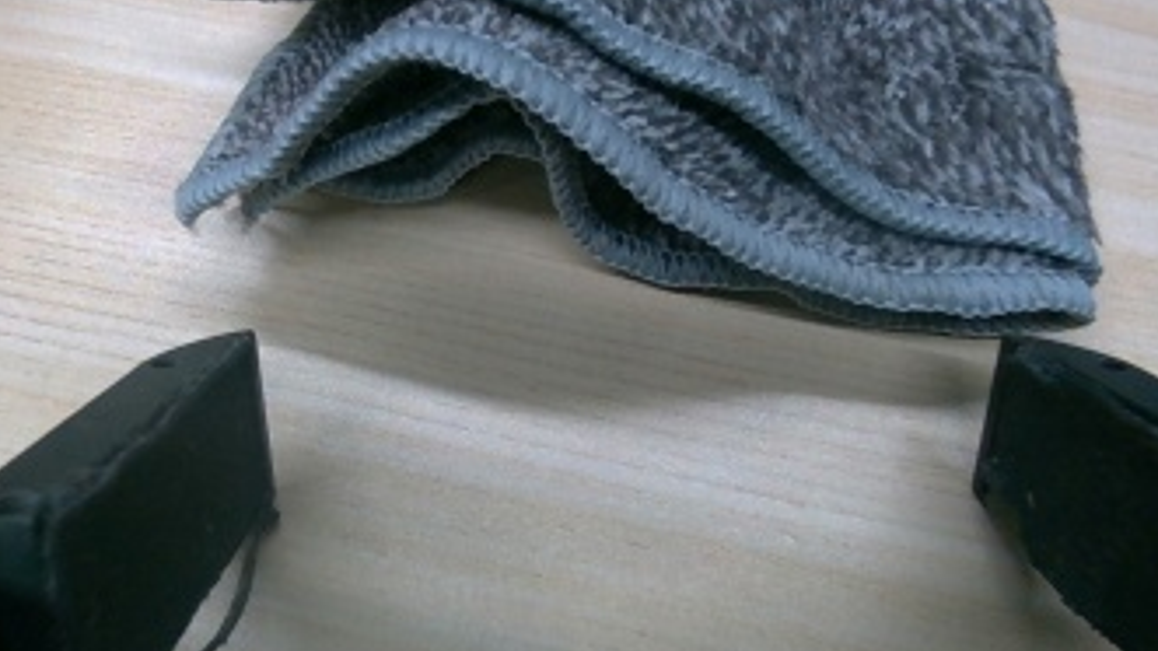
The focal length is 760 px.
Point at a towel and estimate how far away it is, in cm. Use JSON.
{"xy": [655, 85], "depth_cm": 8.9}
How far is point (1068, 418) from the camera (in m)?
0.075
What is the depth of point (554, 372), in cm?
10.6
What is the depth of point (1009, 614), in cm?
9.0
